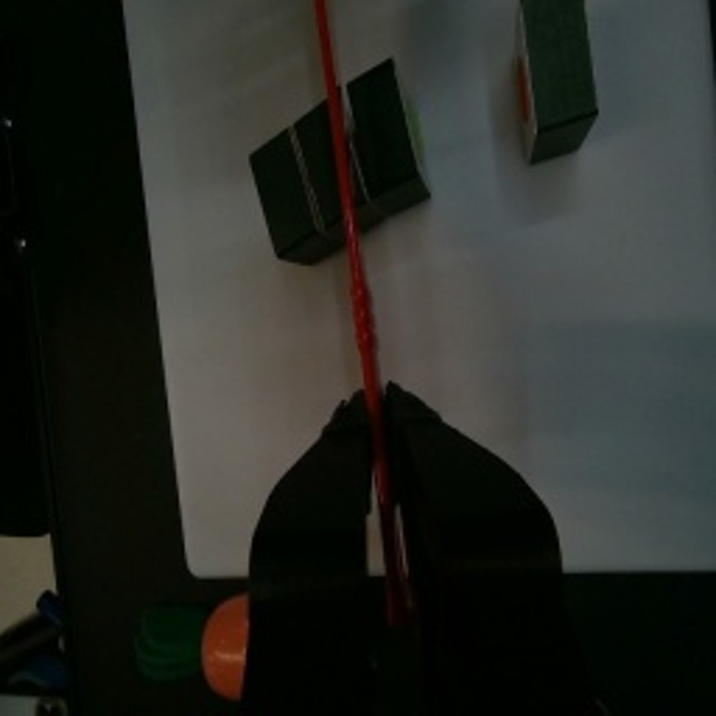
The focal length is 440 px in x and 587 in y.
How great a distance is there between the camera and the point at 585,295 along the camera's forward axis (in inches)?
7.52

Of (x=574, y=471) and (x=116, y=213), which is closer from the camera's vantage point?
(x=574, y=471)

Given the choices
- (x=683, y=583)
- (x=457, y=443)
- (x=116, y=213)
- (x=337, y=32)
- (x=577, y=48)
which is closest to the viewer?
(x=457, y=443)

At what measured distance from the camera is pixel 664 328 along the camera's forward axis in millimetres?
183

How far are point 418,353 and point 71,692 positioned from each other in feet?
0.951

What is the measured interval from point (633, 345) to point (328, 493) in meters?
0.162

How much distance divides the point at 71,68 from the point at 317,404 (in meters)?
0.228

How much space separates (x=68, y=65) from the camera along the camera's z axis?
0.275 metres

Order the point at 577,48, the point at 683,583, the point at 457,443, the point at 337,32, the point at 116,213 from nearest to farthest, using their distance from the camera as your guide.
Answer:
the point at 457,443, the point at 577,48, the point at 683,583, the point at 337,32, the point at 116,213

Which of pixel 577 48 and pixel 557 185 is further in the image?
pixel 557 185

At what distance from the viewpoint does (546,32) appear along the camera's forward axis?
0.156 m

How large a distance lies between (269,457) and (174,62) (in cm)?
17.9

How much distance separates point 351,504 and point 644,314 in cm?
16.4

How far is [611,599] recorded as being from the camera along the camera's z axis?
192mm

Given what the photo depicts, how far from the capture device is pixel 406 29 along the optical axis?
0.210 meters

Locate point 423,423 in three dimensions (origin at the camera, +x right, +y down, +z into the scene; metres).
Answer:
(0.015, 0.012, 0.107)

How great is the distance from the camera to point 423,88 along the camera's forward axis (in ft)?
0.685

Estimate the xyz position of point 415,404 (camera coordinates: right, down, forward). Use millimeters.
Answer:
(15, 9, 119)

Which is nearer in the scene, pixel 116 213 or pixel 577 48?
pixel 577 48

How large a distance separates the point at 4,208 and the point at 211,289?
0.551 feet

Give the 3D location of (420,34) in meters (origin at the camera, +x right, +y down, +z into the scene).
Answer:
(0.029, -0.117, 0.209)

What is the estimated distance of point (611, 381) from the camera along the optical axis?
189mm

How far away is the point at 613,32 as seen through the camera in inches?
7.27
